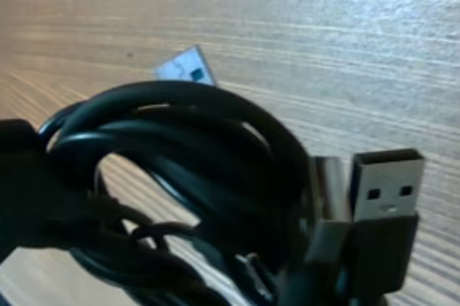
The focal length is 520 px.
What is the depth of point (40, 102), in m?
0.485
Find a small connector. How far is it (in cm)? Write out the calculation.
Pixel: (384, 184)
Endpoints: (350, 187), (421, 182)
Apparent span = sqrt((421 - 350)**2 + (187 - 182)**2) = 71 px
Physical span ~ 1.2 cm
Distance = focal length * physical span / apparent span = 520 * 1.2 / 71 = 8.8 cm
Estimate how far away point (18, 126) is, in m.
0.116
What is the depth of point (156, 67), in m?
0.342
